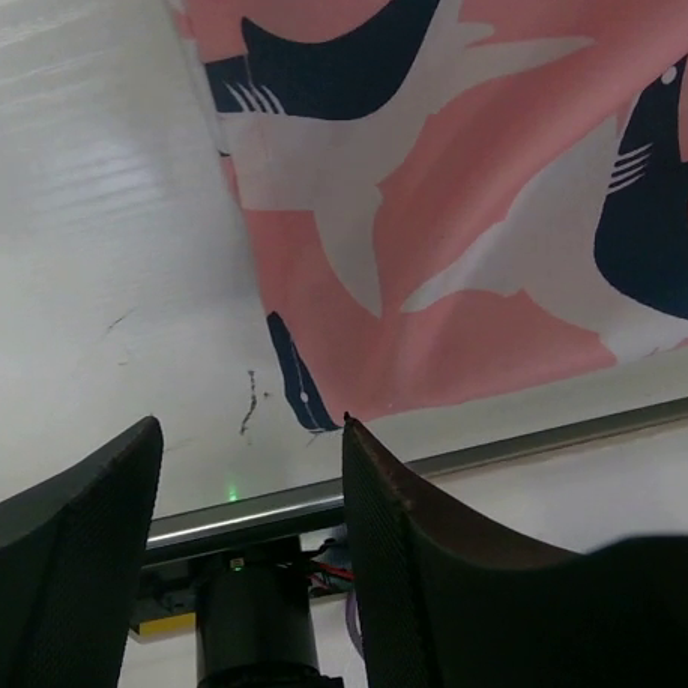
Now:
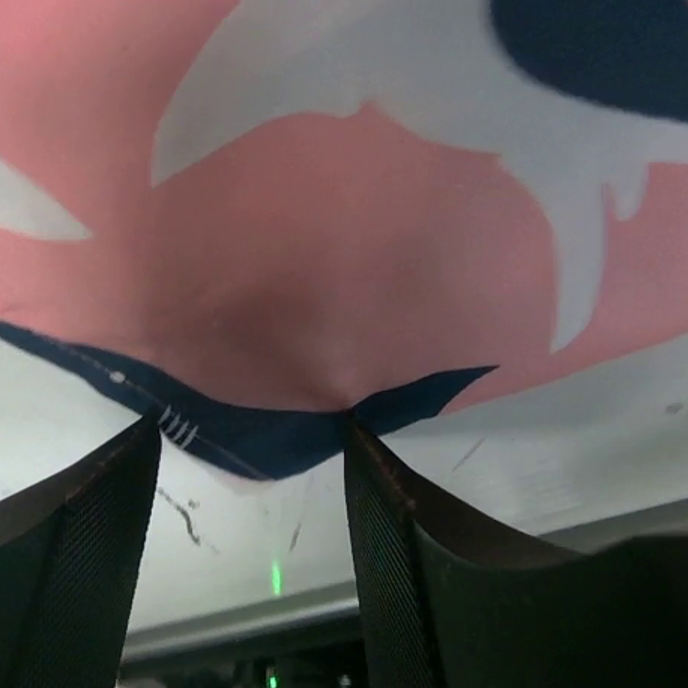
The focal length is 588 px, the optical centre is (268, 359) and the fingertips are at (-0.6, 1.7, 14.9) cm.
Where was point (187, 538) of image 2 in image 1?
[238, 426]
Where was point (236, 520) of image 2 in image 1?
[287, 418]
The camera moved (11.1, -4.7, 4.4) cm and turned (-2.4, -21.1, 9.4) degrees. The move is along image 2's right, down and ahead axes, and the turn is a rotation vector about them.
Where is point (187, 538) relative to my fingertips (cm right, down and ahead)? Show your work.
In image 1: (238, 426)
Lens distortion: small
Corrected for the turn = (238, 426) rotated by (2.4, 21.1, -9.4) degrees = (470, 390)
Shift in x = 470 − 187 = 283 px
Pixels from centre = 470 − 268 = 202 px
Depth = (focal length × move right − pixels from centre × move ahead) ÷ shift = (588 × 11.1 − 202 × 4.4) ÷ 283 = (6526.8 − 888.8) ÷ 283 = 5638 ÷ 283 = 19.9 cm
Right of the camera = (x − centre x) × depth ÷ focal length = (187 − 268) × 19.9 ÷ 588 = -2.7 cm
Down from the camera = (y − centre y) × depth ÷ focal length = (538 − 359) × 19.9 ÷ 588 = 6.1 cm
From the fingertips = (right, down, depth) − fingertips = (-2.7, 6.1, 19.9) − (-0.6, 1.7, 14.9) = (-2.1, 4.4, 5.0) cm
Between the fingers? no
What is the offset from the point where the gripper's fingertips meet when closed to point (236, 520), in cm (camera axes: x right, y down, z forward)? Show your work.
In image 1: (287, 418)
Lens distortion: small
Corrected for the turn = (287, 418) rotated by (2.4, 21.1, -9.4) degrees = (524, 374)
Shift in x = 524 − 236 = 288 px
Pixels from centre = 524 − 268 = 256 px
Depth = (focal length × move right − pixels from centre × move ahead) ÷ shift = (588 × 11.1 − 256 × 4.4) ÷ 288 = (6526.8 − 1126.4) ÷ 288 = 5400.4 ÷ 288 = 18.8 cm
Right of the camera = (x − centre x) × depth ÷ focal length = (236 − 268) × 18.8 ÷ 588 = -1.0 cm
Down from the camera = (y − centre y) × depth ÷ focal length = (520 − 359) × 18.8 ÷ 588 = 5.1 cm
From the fingertips = (right, down, depth) − fingertips = (-1.0, 5.1, 18.8) − (-0.6, 1.7, 14.9) = (-0.4, 3.4, 3.9) cm
Between the fingers? no
